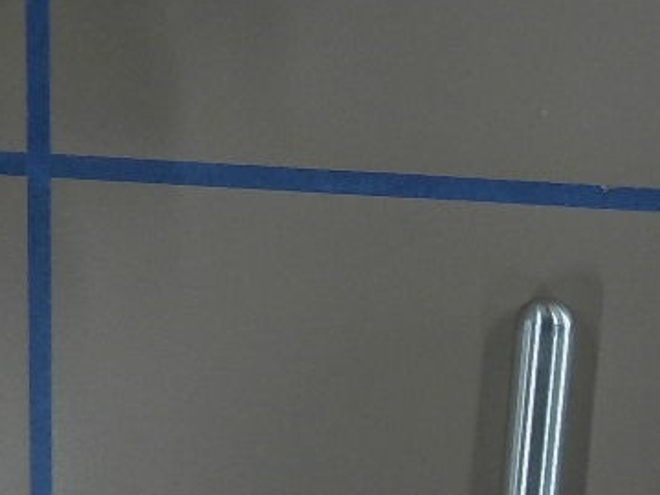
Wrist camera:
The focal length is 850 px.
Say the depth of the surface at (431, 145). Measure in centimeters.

The camera is 34.7 centimeters from the surface at (431, 145).

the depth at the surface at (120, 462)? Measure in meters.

Estimated at 0.383 meters.

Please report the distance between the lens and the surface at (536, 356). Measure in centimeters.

About 33.8 centimeters.

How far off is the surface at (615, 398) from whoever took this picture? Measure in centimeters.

Looks like 35.3 centimeters.

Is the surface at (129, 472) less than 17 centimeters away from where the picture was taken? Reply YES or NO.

NO

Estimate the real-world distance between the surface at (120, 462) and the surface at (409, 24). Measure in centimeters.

I'd say 22.5 centimeters.

